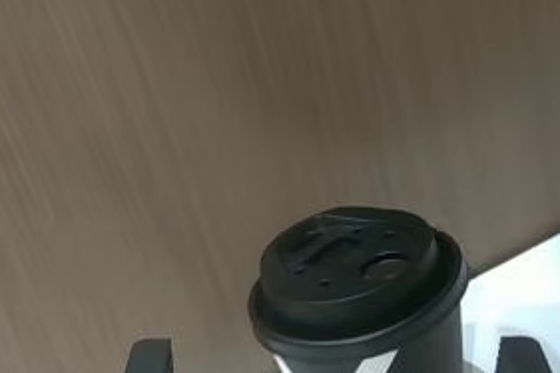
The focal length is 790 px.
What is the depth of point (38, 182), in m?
0.35
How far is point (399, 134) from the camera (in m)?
0.43
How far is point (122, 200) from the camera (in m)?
0.37
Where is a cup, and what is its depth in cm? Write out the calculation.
Pixel: (359, 288)
Opposite edges: (274, 354), (461, 354)
Size in the image = 461 - 274 = 187 px
Physical size: about 7.6 cm
Depth = focal length * physical size / size in the image = 790 * 7.6 / 187 = 32.1 cm
